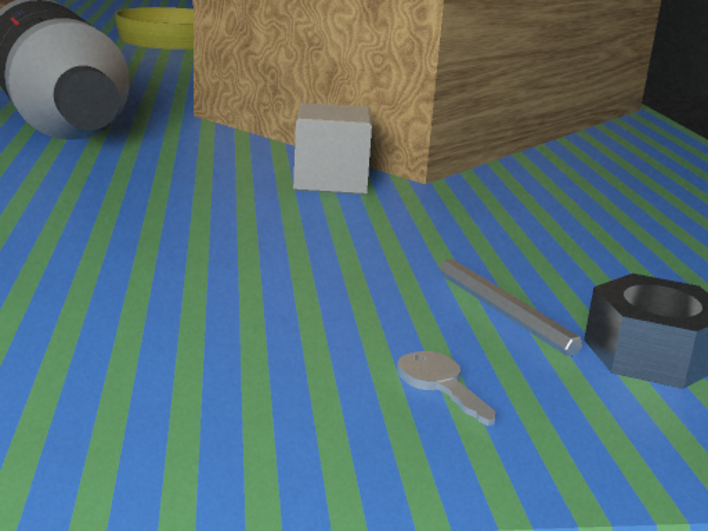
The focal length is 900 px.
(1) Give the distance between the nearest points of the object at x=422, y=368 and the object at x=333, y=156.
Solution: 16.3 cm.
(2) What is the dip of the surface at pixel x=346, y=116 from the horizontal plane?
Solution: 2°.
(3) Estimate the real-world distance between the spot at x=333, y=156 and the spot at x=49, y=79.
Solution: 15.3 cm.
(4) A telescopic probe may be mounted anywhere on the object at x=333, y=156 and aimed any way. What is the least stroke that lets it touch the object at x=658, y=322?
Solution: 15.7 cm.
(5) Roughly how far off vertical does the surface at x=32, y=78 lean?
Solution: 13°.
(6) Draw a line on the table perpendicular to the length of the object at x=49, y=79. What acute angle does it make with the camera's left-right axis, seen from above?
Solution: 29°.
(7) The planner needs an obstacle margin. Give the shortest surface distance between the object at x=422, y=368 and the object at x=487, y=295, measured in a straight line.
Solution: 3.8 cm.
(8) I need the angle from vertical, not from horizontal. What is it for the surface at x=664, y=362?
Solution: 0°.
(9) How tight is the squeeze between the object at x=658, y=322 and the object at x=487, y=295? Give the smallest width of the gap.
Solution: 0.5 cm.
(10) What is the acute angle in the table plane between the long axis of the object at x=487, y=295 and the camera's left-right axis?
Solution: 60°.
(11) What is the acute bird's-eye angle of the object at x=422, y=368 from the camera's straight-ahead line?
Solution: 31°.
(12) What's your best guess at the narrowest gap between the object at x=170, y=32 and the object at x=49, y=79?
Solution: 18.8 cm.
